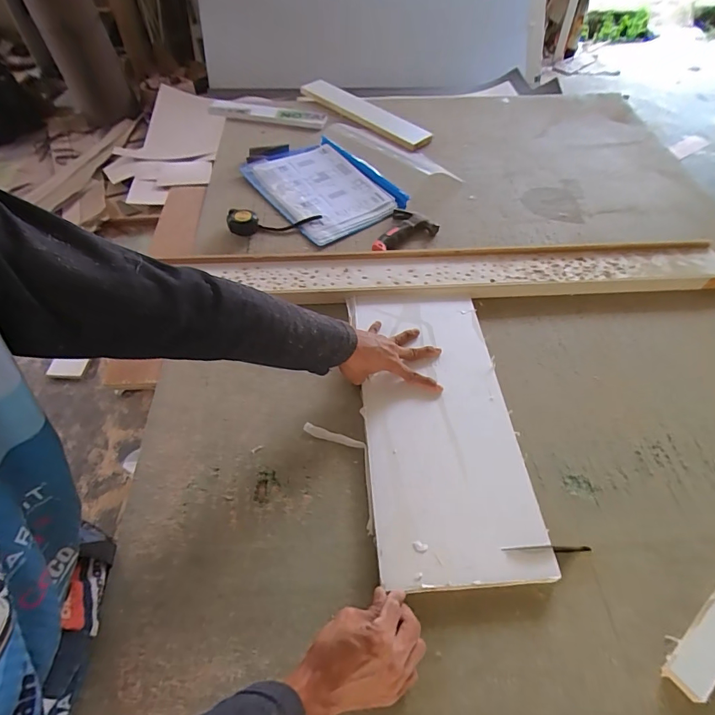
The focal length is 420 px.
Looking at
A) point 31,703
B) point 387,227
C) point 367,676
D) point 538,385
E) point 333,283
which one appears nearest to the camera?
point 31,703

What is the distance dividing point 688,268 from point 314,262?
2.349 feet

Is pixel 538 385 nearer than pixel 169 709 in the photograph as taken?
No

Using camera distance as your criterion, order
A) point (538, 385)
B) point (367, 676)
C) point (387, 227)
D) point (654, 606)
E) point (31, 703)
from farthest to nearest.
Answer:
point (387, 227), point (538, 385), point (654, 606), point (367, 676), point (31, 703)

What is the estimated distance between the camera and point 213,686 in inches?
17.84

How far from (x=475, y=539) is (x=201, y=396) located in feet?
1.456

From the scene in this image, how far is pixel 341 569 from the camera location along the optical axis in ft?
1.710

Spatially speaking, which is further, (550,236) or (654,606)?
(550,236)

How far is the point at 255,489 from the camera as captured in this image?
0.582 metres

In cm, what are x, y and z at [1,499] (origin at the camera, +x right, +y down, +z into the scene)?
(-28.0, 11.1, 33.4)

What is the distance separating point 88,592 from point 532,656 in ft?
1.621

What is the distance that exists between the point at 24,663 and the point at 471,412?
54.7cm

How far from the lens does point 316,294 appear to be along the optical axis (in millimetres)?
789

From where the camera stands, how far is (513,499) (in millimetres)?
563

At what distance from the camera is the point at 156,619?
48.9cm

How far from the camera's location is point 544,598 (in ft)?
1.663

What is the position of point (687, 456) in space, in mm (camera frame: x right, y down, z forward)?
(475, 143, 611)

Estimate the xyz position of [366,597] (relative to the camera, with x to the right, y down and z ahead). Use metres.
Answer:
(0.010, 0.285, 0.502)

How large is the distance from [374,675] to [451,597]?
0.474 feet

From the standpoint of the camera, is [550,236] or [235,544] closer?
[235,544]

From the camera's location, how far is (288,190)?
975mm

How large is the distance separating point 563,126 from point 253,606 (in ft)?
4.213

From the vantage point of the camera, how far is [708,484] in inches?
23.14
